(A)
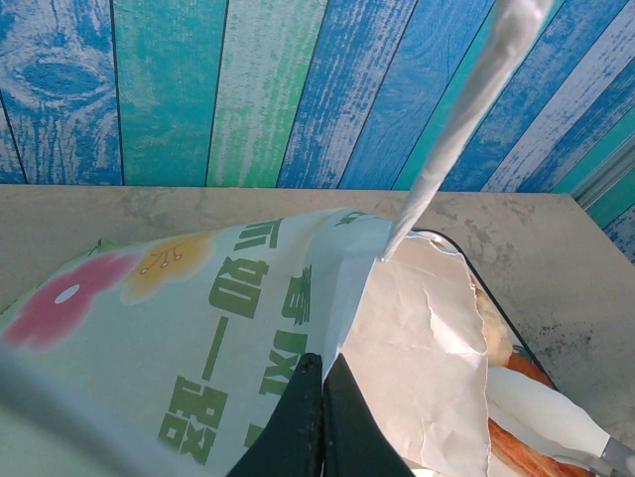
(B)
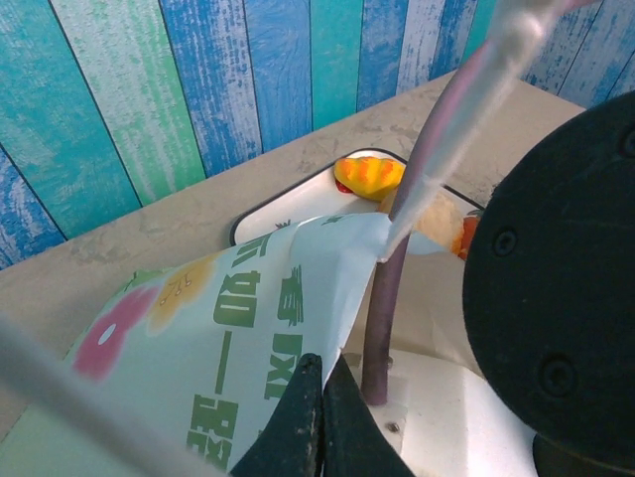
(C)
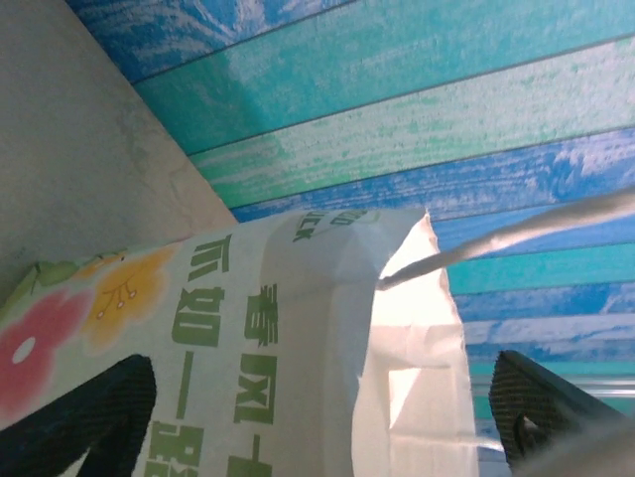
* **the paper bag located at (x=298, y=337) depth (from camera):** 11.8 cm
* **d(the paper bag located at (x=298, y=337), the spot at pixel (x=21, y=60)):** 30.1 cm
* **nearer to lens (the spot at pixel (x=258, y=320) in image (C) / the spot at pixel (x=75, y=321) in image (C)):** the spot at pixel (x=258, y=320) in image (C)
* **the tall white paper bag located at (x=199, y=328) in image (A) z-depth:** 17.3 cm
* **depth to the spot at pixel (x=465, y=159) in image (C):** 42.6 cm
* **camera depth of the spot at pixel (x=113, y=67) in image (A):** 36.1 cm
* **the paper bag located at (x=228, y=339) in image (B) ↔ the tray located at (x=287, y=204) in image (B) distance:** 34.7 cm
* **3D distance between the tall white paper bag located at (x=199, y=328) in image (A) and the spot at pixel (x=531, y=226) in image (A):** 62.9 cm
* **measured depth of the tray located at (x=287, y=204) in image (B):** 49.0 cm
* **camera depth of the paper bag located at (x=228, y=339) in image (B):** 15.4 cm
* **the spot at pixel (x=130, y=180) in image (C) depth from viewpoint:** 35.2 cm
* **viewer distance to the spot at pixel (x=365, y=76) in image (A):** 45.0 cm
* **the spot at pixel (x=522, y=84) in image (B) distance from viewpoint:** 71.8 cm
